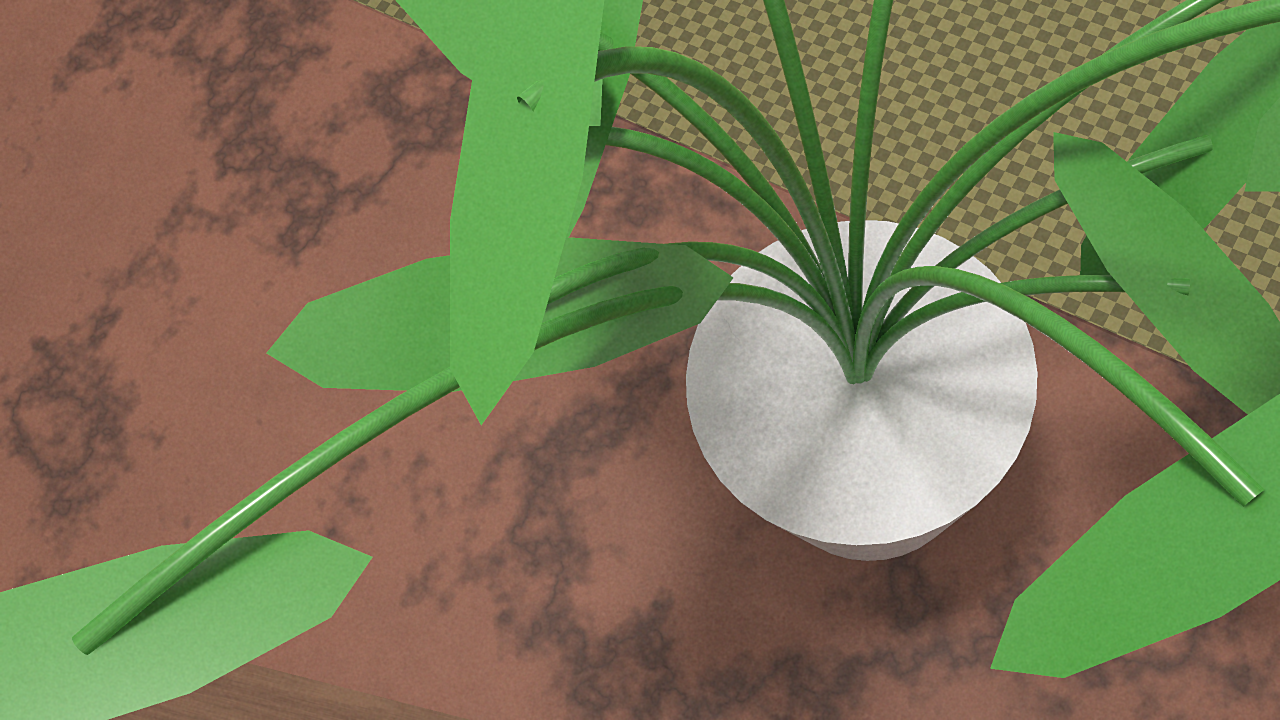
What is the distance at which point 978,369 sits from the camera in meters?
0.371

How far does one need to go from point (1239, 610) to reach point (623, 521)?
0.710 feet

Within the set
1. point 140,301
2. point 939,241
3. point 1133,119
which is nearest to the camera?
point 939,241

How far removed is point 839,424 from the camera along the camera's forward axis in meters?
0.373

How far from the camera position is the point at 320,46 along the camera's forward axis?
589 millimetres

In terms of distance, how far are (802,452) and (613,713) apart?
0.139m

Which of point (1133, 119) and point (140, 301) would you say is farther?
point (1133, 119)

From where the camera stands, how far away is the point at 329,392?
0.520 metres

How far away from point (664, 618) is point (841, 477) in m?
0.120

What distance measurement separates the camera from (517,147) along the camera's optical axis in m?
0.175

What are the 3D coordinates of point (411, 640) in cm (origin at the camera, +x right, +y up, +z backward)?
(-8.7, -10.7, -47.4)

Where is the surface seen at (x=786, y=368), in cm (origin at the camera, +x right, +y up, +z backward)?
(4.5, -0.3, -38.3)

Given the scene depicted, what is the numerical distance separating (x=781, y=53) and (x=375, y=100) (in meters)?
0.357

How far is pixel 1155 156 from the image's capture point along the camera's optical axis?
0.291m

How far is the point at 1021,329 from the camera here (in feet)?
1.222

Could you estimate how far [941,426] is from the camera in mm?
367

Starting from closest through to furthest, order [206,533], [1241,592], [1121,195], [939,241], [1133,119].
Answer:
[1241,592] → [206,533] → [1121,195] → [939,241] → [1133,119]

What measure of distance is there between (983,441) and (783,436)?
0.191 ft

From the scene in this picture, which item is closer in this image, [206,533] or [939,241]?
[206,533]

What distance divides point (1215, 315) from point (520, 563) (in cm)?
27.7

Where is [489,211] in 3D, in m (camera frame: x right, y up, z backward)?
(-0.021, 0.021, -0.175)

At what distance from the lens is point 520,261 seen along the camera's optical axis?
16.7cm

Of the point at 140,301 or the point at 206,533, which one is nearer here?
the point at 206,533
